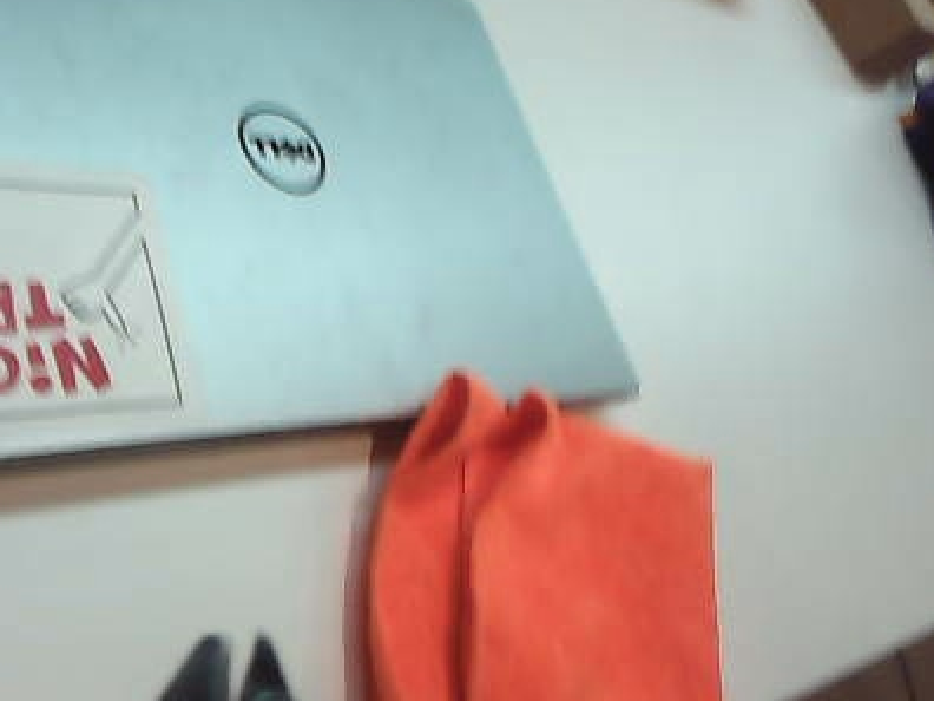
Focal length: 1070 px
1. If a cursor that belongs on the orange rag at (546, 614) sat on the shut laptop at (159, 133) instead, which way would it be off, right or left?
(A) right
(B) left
B
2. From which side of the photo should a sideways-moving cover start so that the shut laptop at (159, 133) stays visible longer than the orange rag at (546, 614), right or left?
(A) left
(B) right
B
